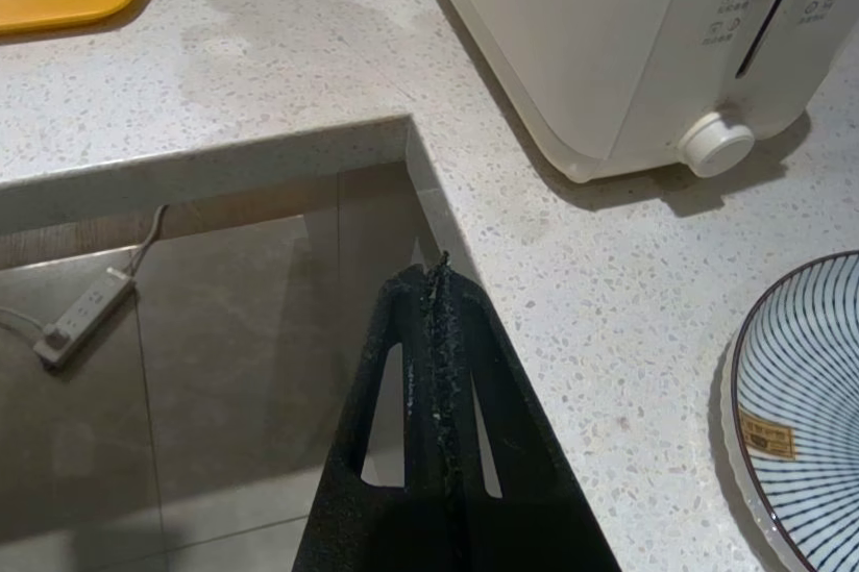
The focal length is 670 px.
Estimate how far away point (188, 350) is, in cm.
125.1
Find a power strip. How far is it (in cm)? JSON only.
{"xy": [72, 328], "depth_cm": 123.0}
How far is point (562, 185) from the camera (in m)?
0.349
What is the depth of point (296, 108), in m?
0.367
